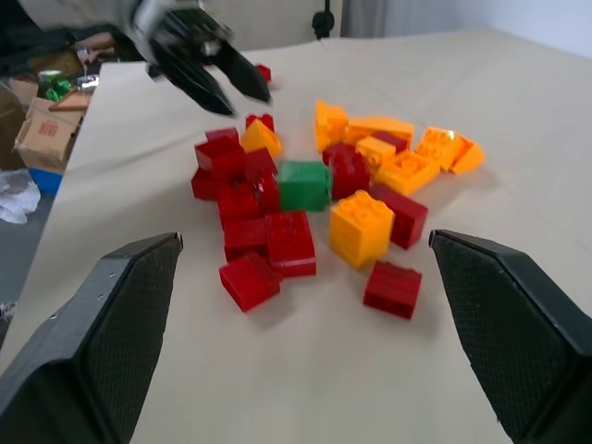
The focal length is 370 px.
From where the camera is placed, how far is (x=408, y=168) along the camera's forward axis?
0.317 m

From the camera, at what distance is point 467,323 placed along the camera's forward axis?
8.5 centimetres

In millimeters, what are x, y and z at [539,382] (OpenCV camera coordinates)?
(43, 28, 63)

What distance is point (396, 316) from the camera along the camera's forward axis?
0.223 m

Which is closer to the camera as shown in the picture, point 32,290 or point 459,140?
point 32,290

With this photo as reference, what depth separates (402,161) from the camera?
0.335 metres

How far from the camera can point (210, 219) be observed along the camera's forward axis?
301mm

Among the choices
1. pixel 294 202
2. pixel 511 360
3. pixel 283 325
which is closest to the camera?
pixel 511 360

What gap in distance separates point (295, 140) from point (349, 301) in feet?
0.726

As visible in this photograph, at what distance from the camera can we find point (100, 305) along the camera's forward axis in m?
0.064

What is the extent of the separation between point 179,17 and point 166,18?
0.010 m

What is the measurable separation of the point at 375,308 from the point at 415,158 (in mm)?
163

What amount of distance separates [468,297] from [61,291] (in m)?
0.263

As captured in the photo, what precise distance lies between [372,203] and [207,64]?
187 mm

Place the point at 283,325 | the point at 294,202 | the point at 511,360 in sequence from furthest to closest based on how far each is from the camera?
1. the point at 294,202
2. the point at 283,325
3. the point at 511,360

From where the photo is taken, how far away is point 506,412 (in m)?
0.071

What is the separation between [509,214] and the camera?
0.297 meters

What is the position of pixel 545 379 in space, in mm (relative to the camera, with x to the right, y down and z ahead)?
(43, 27, 61)

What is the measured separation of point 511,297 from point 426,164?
275 millimetres

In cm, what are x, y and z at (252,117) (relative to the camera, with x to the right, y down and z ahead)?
(-4.1, -11.0, 39.1)

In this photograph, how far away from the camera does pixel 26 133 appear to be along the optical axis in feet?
3.784

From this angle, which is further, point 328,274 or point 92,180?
point 92,180

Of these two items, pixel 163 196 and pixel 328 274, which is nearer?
pixel 328 274
